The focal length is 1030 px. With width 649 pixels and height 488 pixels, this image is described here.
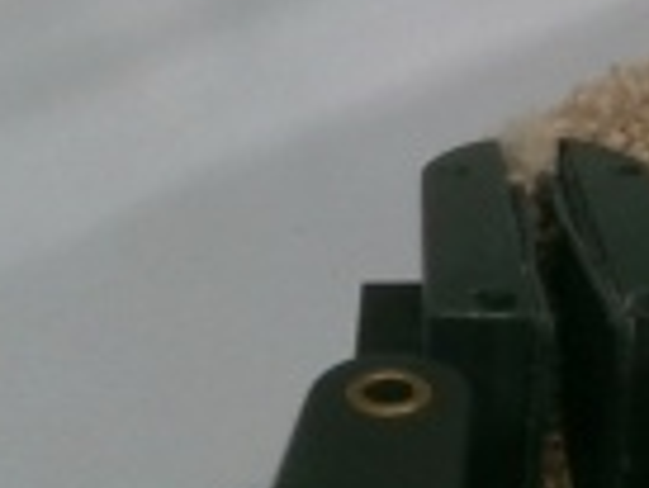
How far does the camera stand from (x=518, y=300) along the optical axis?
0.080 meters

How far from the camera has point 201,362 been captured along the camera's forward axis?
0.515ft

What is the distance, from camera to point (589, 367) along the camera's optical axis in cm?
8.3

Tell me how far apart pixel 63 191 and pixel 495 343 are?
10.7 cm

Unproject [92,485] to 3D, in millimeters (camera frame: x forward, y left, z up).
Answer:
(147, 31, -33)

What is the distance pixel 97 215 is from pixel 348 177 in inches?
1.61

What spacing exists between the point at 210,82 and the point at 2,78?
0.034m

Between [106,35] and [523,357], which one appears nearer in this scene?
[523,357]

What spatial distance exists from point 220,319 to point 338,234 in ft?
0.078

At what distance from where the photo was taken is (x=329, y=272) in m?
0.165

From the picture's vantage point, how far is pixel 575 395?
8.7 centimetres

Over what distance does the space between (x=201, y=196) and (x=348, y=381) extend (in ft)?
0.336

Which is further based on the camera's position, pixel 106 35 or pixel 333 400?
pixel 106 35

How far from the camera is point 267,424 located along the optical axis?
0.153m

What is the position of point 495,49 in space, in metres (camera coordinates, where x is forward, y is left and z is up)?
(0.190, -0.032, 0.037)

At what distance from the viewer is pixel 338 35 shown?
18.8 centimetres

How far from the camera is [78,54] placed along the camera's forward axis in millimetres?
181

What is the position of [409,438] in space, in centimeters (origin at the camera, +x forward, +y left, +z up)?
(6.6, -0.6, -1.2)

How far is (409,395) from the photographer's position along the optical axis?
71 millimetres

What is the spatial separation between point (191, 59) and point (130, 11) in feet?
0.050
